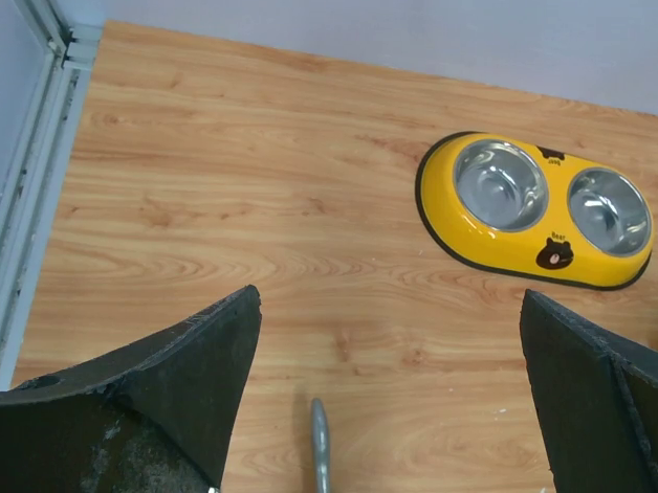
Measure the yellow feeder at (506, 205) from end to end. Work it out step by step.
Real size ≈ 34.8 cm
Opposite edges: (416, 187), (653, 234)
Size in pixels = √((653 − 416)² + (234 − 187)²) = 242 px
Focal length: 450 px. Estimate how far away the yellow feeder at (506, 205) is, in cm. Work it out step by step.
Distance = focal length × real size / size in pixels = 450 × 34.8 / 242 = 64.7 cm
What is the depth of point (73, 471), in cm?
6.3
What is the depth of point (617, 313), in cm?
64.1
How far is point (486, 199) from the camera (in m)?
0.640
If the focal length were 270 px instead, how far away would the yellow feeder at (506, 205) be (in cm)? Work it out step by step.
Distance = focal length × real size / size in pixels = 270 × 34.8 / 242 = 38.8 cm
